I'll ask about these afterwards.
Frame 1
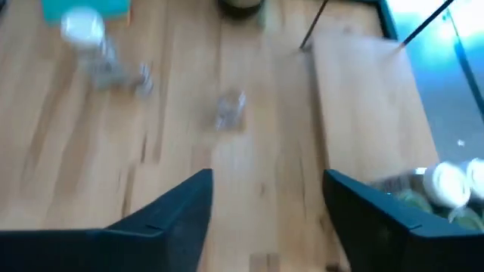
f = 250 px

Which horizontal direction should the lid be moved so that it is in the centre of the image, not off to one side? right
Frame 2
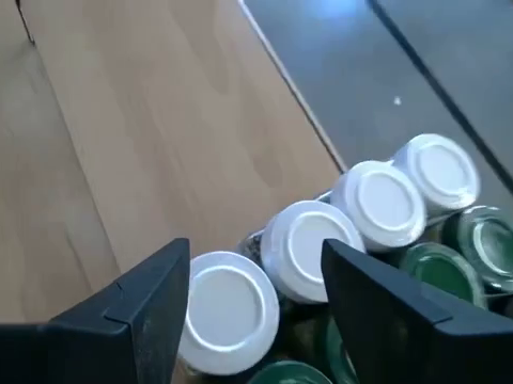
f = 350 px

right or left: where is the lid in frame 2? right
